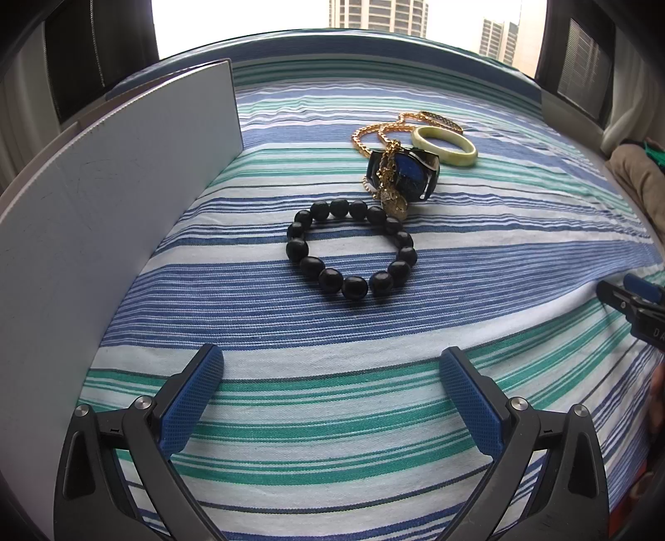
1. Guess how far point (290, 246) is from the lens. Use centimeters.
about 13.8 centimeters
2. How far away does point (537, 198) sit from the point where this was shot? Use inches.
about 7.8 inches
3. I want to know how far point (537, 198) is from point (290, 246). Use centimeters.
about 25.8 centimeters
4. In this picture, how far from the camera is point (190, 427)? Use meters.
about 0.071 meters
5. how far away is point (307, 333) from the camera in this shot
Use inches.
about 4.7 inches
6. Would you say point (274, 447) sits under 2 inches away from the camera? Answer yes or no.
no
